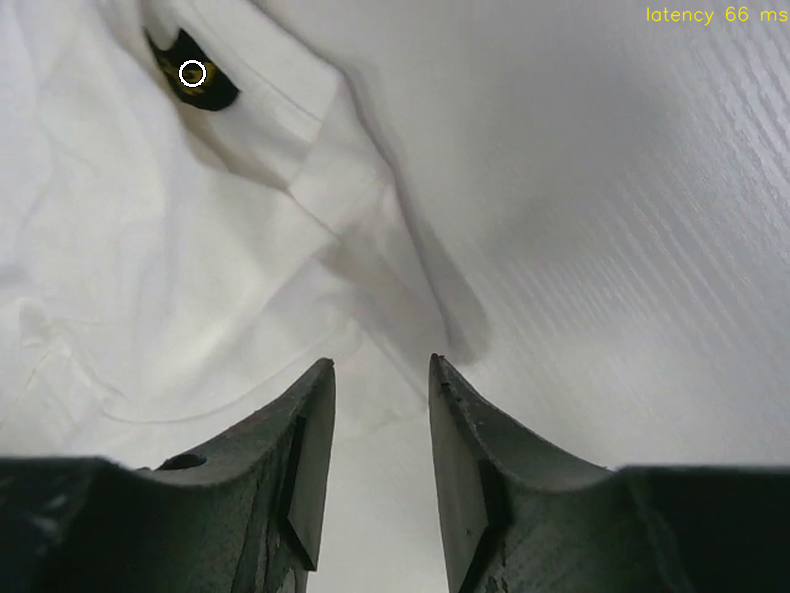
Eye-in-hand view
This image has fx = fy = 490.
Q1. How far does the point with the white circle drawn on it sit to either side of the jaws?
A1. left by 7.9 centimetres

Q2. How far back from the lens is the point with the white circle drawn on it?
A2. 19.5 centimetres

